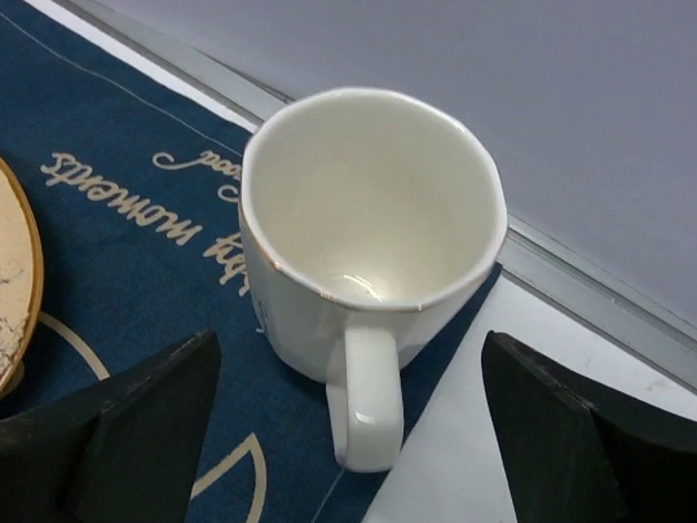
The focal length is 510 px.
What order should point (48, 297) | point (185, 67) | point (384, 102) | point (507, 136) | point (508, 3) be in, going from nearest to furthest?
point (384, 102)
point (508, 3)
point (48, 297)
point (507, 136)
point (185, 67)

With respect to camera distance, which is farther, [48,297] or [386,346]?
[48,297]

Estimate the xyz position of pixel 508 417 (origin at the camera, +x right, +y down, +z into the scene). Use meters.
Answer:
(0.039, 0.038, 0.123)

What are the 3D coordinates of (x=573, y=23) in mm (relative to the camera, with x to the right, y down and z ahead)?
(89, -94, 201)

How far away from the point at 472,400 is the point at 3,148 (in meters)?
0.281

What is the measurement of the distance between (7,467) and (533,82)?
0.234 m

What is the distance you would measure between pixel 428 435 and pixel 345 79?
19.8 cm

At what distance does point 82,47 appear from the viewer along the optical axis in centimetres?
32.1

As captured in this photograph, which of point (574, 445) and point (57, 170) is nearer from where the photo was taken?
point (574, 445)

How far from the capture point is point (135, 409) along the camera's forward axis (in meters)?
0.094

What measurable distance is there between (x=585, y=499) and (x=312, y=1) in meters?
0.260

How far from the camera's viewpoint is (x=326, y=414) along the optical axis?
0.749ft

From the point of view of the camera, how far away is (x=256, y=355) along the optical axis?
0.237m

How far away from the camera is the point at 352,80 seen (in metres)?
0.292

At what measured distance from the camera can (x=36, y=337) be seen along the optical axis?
0.753 ft

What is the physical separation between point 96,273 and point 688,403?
30.4 centimetres

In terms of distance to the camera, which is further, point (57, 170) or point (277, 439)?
point (57, 170)

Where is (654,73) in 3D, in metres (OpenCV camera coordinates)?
(0.119, -0.073, 0.197)

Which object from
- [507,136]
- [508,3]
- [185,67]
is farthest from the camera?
[185,67]

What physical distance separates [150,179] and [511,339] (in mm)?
221

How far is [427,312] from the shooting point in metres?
0.147

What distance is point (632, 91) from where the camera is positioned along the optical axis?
0.678 ft

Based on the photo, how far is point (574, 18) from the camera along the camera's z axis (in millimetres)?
199
